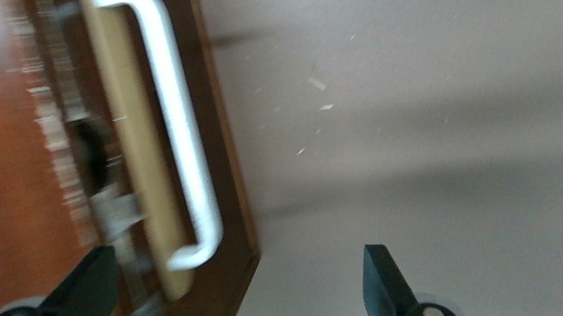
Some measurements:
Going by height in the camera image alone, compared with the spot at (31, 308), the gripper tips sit higher.
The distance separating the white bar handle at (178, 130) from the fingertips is 9.0 cm.
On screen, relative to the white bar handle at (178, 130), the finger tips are lower.
